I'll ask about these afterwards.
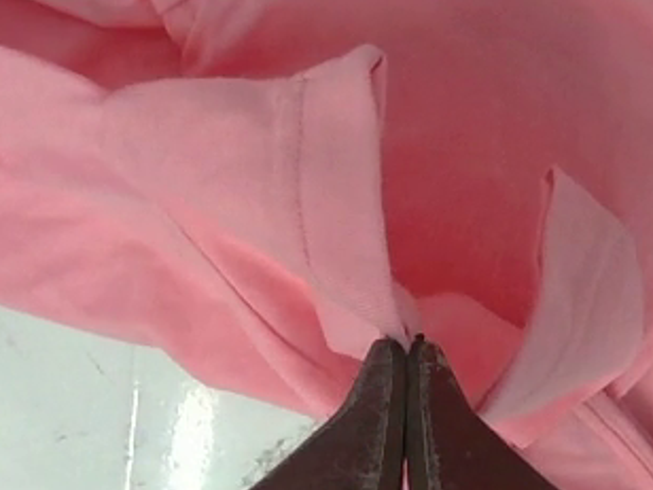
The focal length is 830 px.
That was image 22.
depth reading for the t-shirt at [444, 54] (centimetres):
23.6
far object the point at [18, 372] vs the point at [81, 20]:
point at [18, 372]
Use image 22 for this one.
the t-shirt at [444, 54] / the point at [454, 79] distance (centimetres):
0.8
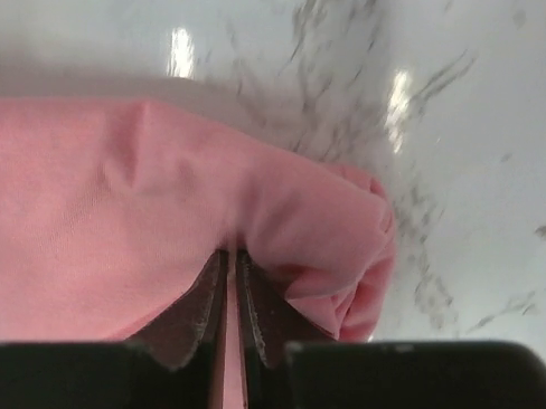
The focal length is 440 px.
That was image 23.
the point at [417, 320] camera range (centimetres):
15.6
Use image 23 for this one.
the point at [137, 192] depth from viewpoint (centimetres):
13.2
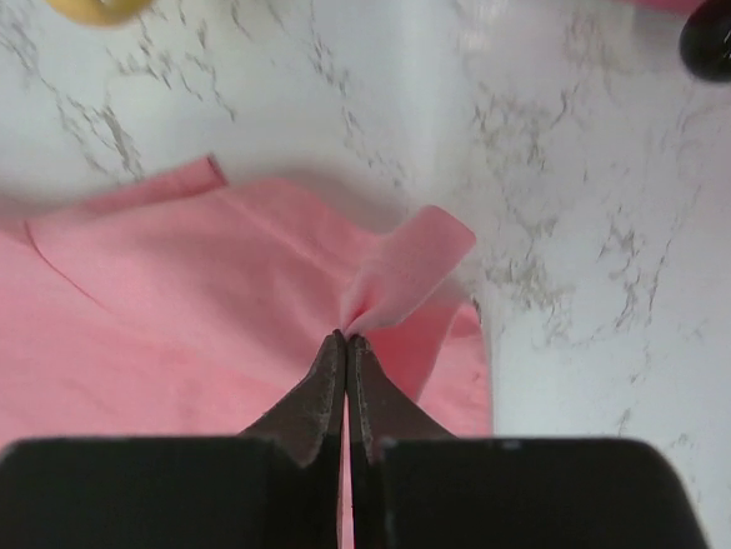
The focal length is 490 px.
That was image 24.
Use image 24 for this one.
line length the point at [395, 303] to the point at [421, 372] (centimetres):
6.8
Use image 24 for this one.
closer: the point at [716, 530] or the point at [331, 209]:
point at [331, 209]
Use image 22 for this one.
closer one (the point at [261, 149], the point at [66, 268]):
point at [261, 149]
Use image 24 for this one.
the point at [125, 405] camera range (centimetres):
23.4
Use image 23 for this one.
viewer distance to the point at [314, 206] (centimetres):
12.3
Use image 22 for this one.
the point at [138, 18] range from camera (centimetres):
25.6
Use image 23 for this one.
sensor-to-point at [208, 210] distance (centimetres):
13.3
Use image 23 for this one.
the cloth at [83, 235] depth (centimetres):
13.9
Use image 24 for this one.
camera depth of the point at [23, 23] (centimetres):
20.0
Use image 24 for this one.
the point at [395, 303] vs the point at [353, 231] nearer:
point at [395, 303]
